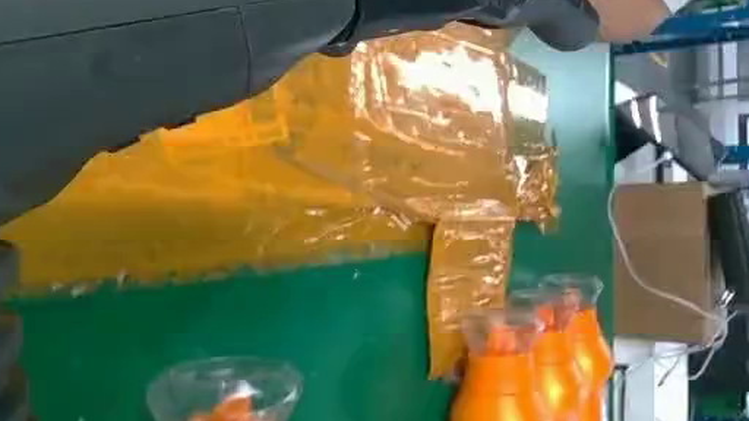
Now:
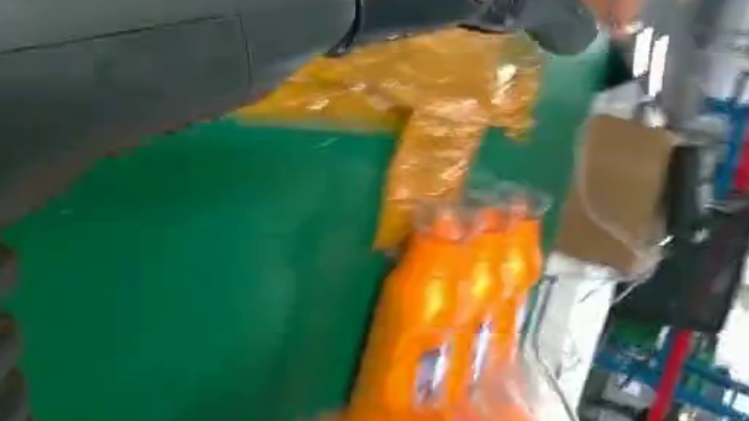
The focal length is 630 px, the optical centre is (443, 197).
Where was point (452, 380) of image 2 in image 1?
out of view
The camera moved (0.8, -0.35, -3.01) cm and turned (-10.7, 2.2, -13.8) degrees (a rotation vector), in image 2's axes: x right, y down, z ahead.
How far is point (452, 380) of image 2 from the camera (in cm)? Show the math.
Same point in image 1: out of view, so can't triangulate
Depth by eye ≈ 53.5 cm
